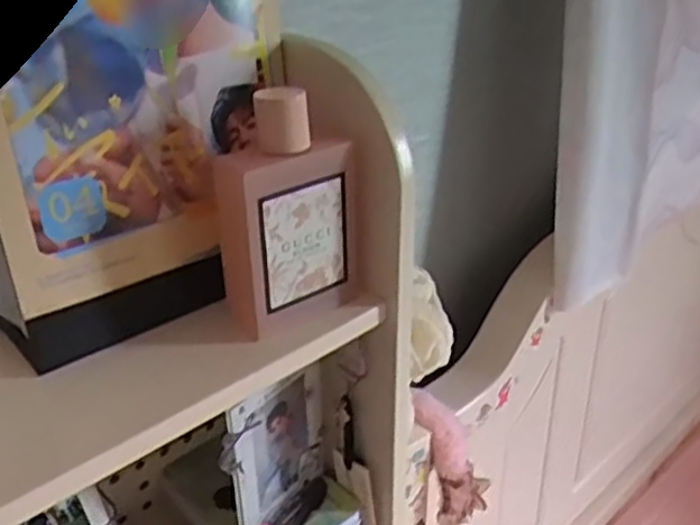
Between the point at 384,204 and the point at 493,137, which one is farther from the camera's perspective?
the point at 493,137

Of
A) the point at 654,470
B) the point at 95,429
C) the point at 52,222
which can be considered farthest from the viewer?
the point at 654,470

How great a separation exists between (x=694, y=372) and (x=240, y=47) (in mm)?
993

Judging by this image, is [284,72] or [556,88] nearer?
[284,72]

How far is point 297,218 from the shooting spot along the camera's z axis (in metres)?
0.392

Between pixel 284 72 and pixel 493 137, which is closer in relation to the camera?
pixel 284 72

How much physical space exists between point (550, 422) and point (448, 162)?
0.337 meters

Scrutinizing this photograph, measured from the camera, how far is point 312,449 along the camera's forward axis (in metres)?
0.513

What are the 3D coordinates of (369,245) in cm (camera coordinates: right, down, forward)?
(1.1, -1.0, 42.5)

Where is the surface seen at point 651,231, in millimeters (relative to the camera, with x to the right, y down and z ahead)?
(349, -36, 865)

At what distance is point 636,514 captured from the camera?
43.11 inches

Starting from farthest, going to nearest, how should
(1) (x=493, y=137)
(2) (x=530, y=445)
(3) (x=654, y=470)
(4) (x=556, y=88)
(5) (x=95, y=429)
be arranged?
1. (3) (x=654, y=470)
2. (2) (x=530, y=445)
3. (1) (x=493, y=137)
4. (4) (x=556, y=88)
5. (5) (x=95, y=429)

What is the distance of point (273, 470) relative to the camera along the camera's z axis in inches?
19.00

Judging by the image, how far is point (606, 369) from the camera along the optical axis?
0.943 m

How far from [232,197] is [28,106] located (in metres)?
0.101

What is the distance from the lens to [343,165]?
0.399 m

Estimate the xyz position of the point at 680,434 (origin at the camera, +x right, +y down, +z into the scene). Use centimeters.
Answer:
(52.8, 27.5, 119.2)

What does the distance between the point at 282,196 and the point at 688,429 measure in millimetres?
1043

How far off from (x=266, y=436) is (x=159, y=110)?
0.684 feet

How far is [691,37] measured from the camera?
81.0 centimetres

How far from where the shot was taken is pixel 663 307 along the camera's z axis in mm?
991

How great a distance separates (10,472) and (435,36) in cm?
44.7

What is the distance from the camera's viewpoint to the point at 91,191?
1.197ft
